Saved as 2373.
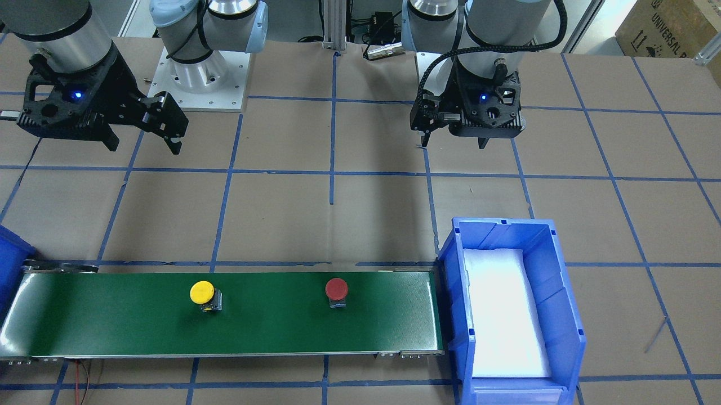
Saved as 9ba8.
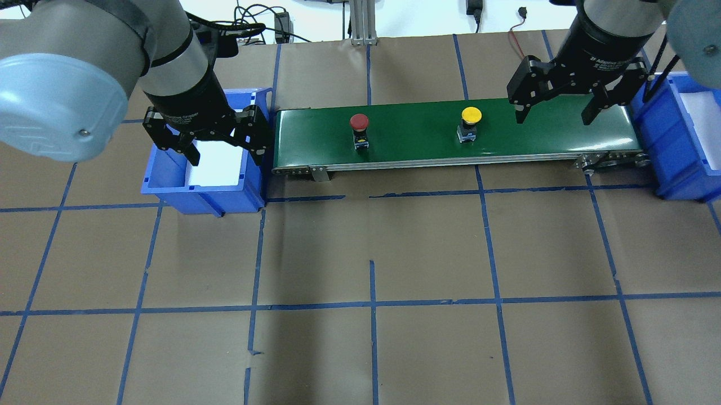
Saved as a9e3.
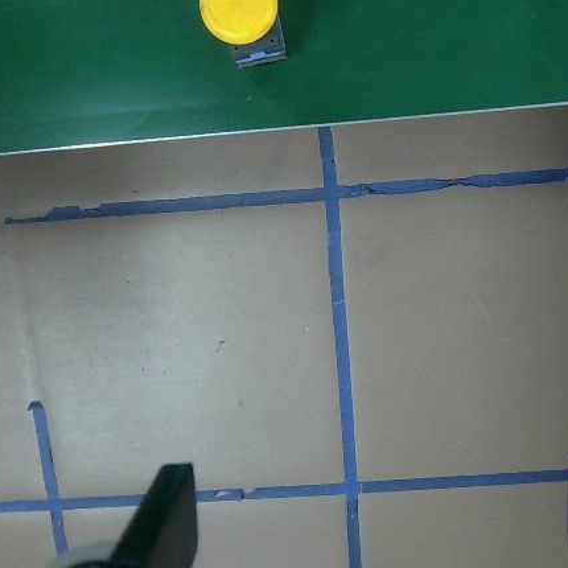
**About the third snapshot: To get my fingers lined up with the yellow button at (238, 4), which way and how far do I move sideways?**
6.3 cm to the left, approximately.

